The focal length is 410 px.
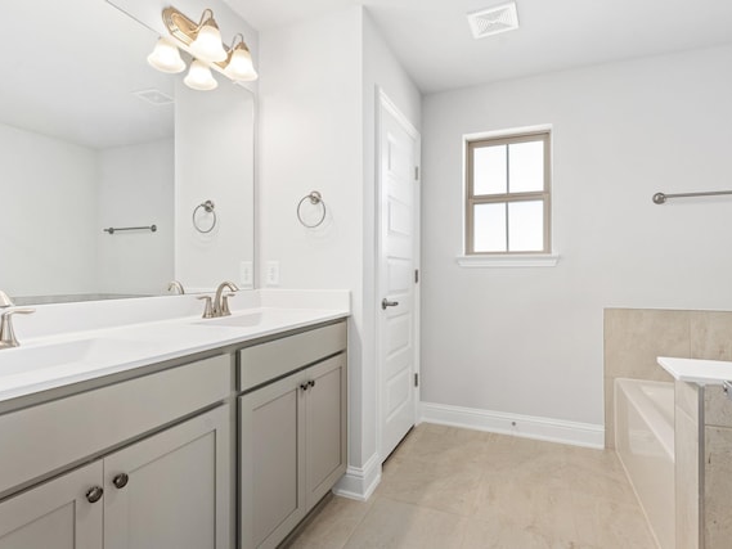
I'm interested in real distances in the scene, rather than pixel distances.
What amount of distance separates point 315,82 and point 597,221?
1.91m

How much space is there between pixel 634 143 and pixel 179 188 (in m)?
2.61

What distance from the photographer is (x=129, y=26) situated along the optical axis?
1602 millimetres

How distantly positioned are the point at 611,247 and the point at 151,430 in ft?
8.68

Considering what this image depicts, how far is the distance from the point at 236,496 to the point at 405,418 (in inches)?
62.0

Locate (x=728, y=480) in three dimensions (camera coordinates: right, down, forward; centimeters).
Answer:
(106, 60, 120)

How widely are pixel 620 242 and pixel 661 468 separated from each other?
54.7 inches

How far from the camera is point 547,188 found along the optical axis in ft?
9.13

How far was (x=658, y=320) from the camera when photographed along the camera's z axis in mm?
2485

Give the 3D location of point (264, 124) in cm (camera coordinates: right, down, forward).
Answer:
(-56, -82, 224)

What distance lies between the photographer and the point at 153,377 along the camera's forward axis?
1036 millimetres

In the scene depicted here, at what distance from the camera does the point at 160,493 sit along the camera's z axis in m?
1.05

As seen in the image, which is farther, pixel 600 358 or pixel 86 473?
pixel 600 358

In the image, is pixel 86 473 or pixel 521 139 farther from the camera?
pixel 521 139

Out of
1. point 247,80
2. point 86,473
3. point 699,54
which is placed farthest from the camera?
point 699,54

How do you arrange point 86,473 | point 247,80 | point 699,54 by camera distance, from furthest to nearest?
point 699,54 → point 247,80 → point 86,473

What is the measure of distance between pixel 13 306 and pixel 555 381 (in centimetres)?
280

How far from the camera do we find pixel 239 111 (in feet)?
7.01

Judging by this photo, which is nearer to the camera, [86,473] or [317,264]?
[86,473]

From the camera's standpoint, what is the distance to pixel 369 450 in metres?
2.11

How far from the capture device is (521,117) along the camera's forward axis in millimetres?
2769

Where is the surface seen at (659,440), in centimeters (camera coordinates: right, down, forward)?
(122, 69, 170)

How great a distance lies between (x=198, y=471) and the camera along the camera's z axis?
117cm
